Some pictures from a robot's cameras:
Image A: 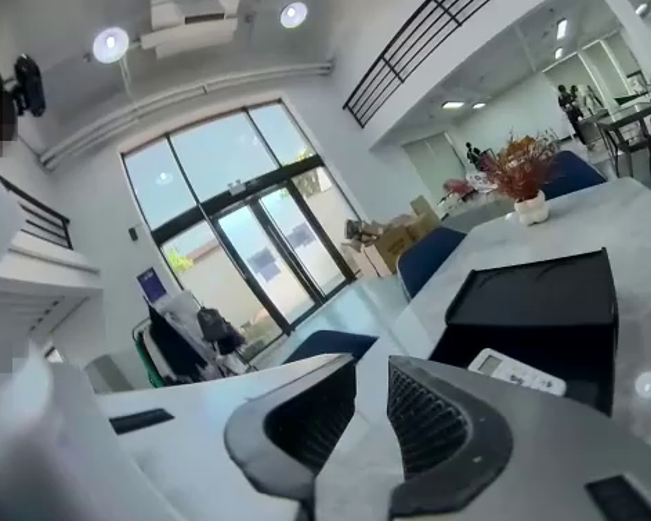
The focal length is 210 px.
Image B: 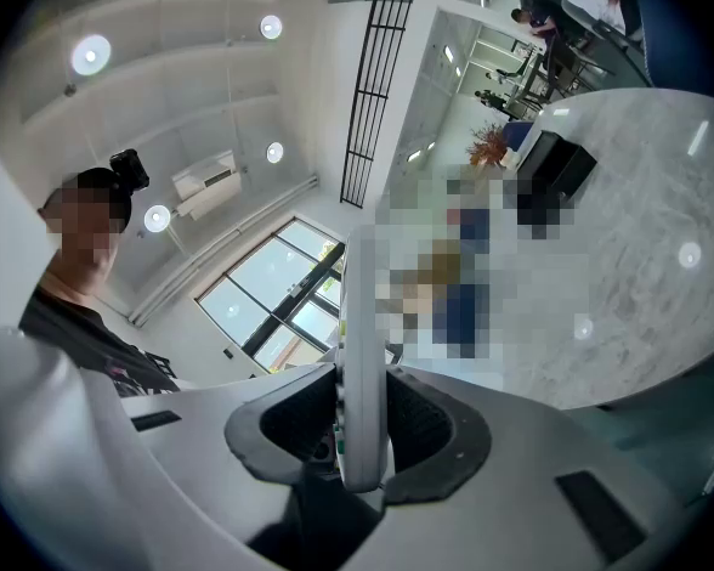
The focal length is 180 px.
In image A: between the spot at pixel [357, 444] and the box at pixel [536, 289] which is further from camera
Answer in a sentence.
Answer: The more distant is the spot at pixel [357, 444].
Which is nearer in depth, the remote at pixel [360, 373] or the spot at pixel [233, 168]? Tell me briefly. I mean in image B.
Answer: Should be the remote at pixel [360, 373].
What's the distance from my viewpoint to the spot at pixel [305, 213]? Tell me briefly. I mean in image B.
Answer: 468.2cm from the camera.
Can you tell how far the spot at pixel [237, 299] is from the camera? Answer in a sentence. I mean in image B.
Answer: It's 353.1cm away.
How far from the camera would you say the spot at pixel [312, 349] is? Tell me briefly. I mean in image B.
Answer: 337.9cm, roughly.
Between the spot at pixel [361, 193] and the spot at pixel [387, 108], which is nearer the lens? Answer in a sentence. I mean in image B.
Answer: The nearer one is the spot at pixel [387, 108].
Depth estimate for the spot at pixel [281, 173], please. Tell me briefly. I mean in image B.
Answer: Maybe 455.8cm.
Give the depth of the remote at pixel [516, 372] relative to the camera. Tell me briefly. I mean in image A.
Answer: Close to 17.4cm.
